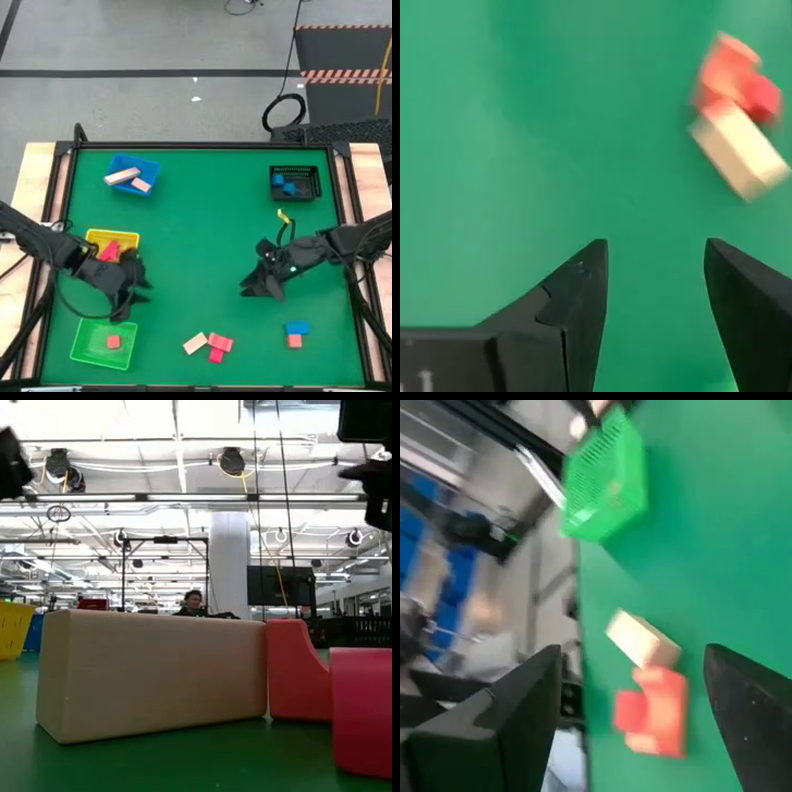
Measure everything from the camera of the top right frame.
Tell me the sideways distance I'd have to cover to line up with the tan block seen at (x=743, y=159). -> Right 0.07 meters.
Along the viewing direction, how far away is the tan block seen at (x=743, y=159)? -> 0.25 meters.
